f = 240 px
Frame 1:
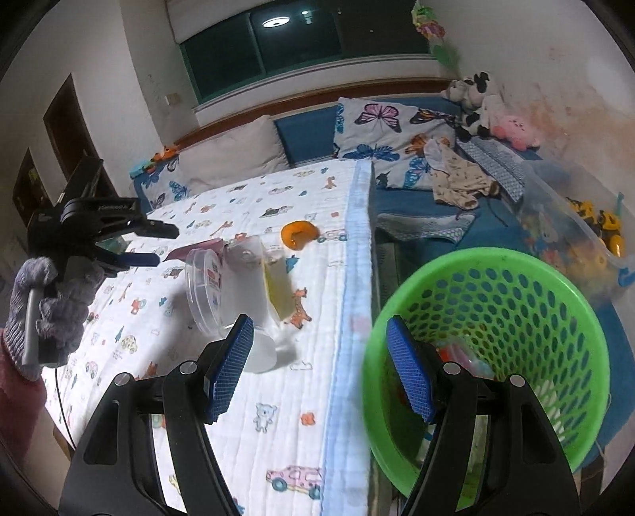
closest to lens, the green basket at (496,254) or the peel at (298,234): The green basket
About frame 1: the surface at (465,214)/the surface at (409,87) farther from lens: The surface at (409,87)
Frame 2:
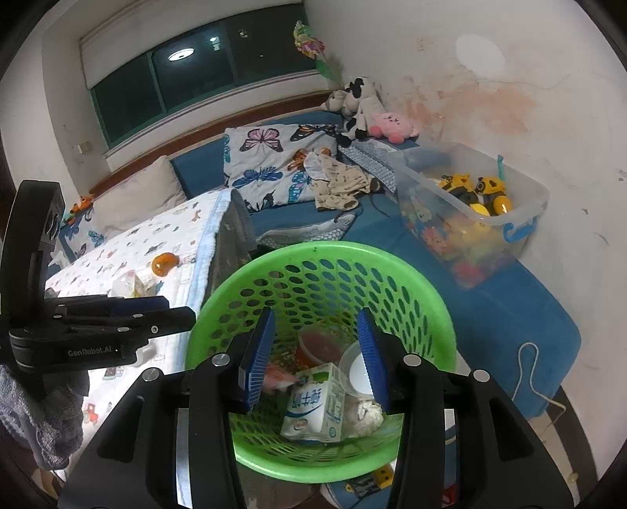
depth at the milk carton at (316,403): 25.1 cm
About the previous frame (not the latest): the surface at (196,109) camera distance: 170.2 cm
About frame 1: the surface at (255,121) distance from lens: 109.3 cm
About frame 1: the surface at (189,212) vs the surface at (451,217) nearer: The surface at (189,212)
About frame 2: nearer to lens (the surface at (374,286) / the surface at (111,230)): The surface at (374,286)
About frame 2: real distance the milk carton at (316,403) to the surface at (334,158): 116.0 cm
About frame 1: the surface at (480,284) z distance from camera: 24.8 cm
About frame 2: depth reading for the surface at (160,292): 31.9 cm
